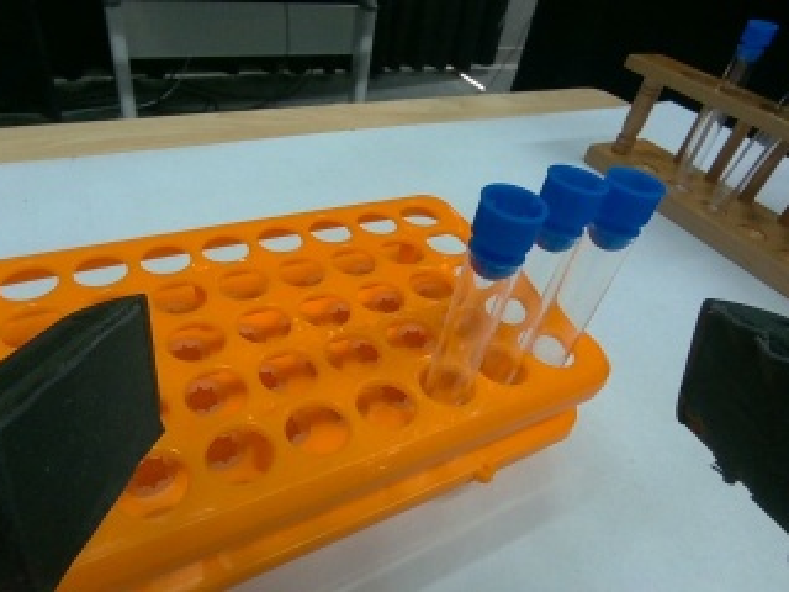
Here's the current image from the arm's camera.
What's the overall length of the blue cap at (511, 208)? 23 mm
What's the distance to the orange rack at (306, 445) from the camera position? 156 mm
How wide should I open the fingers to get around the blue cap at (511, 208)? 15 mm
I want to know how far the blue cap at (511, 208) is from the camera. 130 mm
